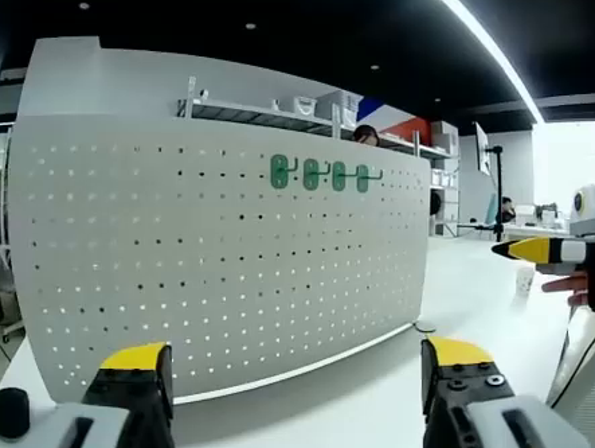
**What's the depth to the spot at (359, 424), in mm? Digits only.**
293

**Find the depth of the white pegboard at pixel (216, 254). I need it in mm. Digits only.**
332

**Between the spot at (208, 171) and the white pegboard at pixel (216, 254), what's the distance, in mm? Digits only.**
100

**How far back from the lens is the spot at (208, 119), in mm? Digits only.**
2425

